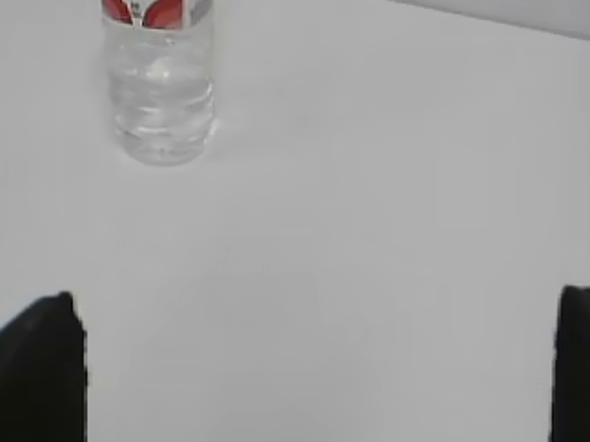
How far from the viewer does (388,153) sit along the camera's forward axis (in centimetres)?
60.7

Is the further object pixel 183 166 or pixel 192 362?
pixel 183 166

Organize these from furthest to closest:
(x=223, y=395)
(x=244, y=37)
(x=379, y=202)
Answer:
(x=244, y=37) → (x=379, y=202) → (x=223, y=395)

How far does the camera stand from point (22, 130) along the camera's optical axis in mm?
594

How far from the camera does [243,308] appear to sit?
50.6 centimetres

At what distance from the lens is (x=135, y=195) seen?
561 millimetres

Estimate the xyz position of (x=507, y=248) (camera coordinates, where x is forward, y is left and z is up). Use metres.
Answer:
(0.553, -0.132, -0.017)

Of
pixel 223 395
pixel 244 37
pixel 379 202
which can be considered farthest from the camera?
pixel 244 37

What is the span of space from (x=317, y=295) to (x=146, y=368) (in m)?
0.105

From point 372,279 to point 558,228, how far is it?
0.133 meters

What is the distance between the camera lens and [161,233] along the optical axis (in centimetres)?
54.0

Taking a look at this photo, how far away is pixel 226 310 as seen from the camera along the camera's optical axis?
0.505m

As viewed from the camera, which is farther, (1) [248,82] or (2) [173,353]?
(1) [248,82]

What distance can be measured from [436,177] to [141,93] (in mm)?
201

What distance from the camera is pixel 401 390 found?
1.566ft

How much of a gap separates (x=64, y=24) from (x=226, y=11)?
125mm

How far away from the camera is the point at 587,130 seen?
2.102 ft

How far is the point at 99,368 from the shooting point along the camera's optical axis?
1.554ft

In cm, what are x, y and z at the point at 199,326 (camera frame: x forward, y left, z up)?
(49.5, 5.2, -5.7)

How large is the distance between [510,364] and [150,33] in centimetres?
27.1

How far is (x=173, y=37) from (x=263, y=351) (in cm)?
18.3

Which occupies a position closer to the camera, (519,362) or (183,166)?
(519,362)

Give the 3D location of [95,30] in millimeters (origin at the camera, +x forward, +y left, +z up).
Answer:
(679, 151, 146)
